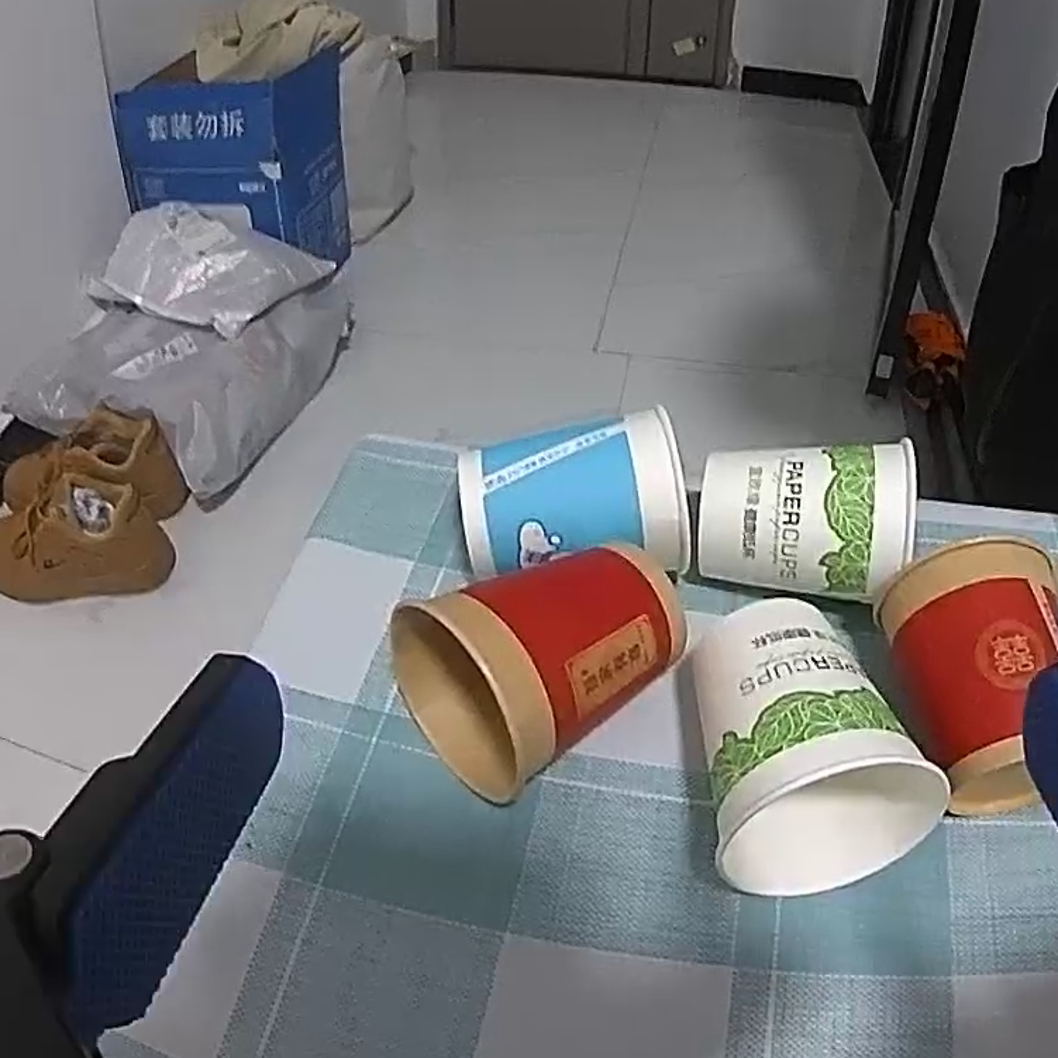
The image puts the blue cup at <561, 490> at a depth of thirty-two centimetres.
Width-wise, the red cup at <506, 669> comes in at six centimetres.
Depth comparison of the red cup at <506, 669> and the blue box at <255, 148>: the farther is the blue box.
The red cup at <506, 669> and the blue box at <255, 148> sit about one hundred nine centimetres from each other.
